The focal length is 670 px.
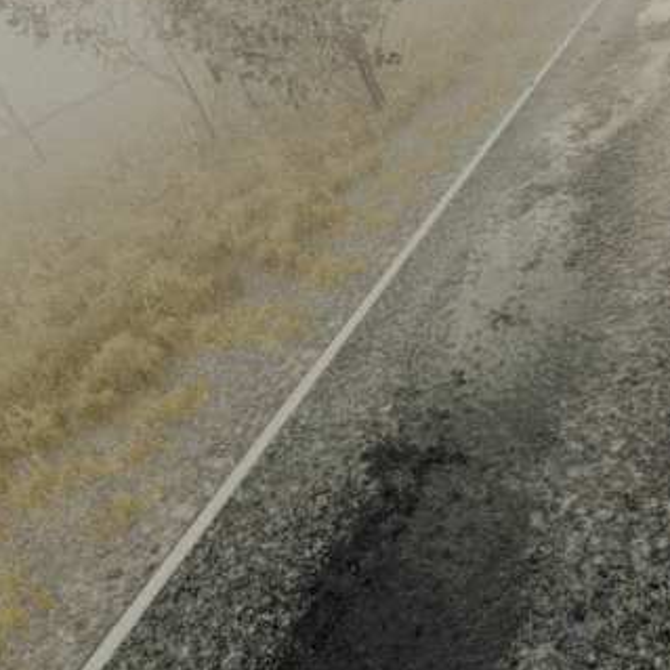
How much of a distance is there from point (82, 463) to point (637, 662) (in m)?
4.97

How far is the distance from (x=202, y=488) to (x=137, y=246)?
6220mm

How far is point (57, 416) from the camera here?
7328mm

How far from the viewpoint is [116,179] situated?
1603 centimetres

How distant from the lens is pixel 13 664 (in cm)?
450

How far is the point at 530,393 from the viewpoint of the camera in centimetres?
436

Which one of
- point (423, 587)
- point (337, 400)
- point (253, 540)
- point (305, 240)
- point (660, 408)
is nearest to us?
point (423, 587)

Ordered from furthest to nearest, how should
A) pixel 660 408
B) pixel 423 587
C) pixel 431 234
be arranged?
pixel 431 234, pixel 660 408, pixel 423 587

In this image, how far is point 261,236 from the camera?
31.6 feet

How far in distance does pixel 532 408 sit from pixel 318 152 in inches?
363

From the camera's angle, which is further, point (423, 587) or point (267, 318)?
point (267, 318)

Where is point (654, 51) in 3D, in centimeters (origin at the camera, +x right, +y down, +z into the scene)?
(463, -403, 978)

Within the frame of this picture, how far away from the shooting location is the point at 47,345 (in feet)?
29.6

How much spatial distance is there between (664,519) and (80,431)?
5782mm

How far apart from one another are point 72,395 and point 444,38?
45.1 feet

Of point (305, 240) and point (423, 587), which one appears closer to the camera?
point (423, 587)

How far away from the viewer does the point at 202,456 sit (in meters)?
5.77

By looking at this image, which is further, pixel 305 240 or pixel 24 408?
pixel 305 240

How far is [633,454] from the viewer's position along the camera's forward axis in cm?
354

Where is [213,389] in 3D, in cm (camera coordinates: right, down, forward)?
(-117, 57, 674)

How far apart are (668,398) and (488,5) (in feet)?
55.8

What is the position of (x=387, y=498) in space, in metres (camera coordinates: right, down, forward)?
(0.34, 1.03, 4.08)

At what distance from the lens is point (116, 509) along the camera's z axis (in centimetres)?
532
